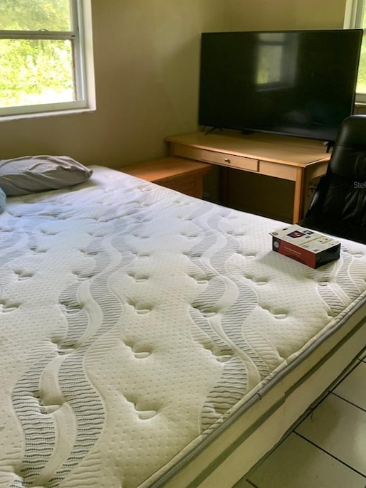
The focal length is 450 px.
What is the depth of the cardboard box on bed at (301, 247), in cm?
170.8
